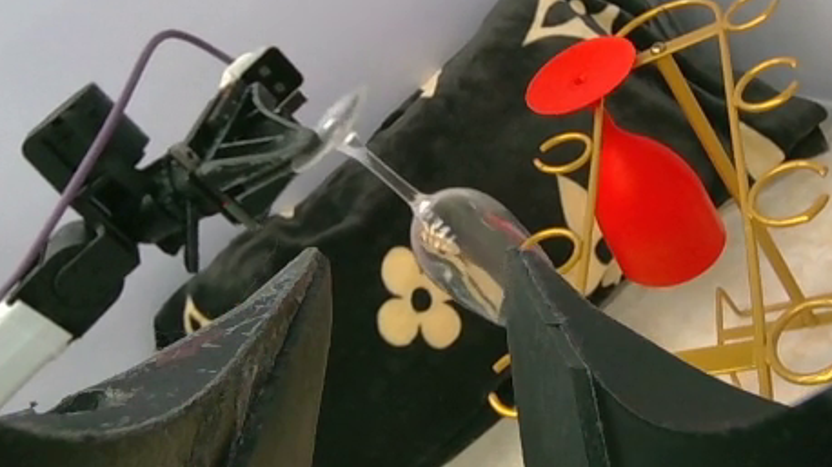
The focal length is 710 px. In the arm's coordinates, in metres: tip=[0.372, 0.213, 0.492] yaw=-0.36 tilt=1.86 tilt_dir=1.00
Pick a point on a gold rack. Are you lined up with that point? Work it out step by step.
Gold rack: at (743, 347)
Going straight down, the gripper lands: below the picture
Error right in the picture ≈ 0.043 m
Error up in the picture ≈ 0.073 m
Picture right, in the arm's axes = (cos(yaw), sin(yaw)) = (cos(-0.36), sin(-0.36)) = (0.936, -0.352)
Picture up, in the arm's axes = (-sin(yaw), cos(yaw)) = (0.352, 0.936)
Move = error right × picture right + error up × picture up = 0.043 × (0.936, -0.352) + 0.073 × (0.352, 0.936) = (0.066, 0.053) m
New position = tip + move = (0.372, 0.213) + (0.066, 0.053) = (0.438, 0.266) m
Distance to move = √(0.066² + 0.053²) = 0.085 m
Lined up (within 0.02 m)? 0.085 ≥ 0.02, so no
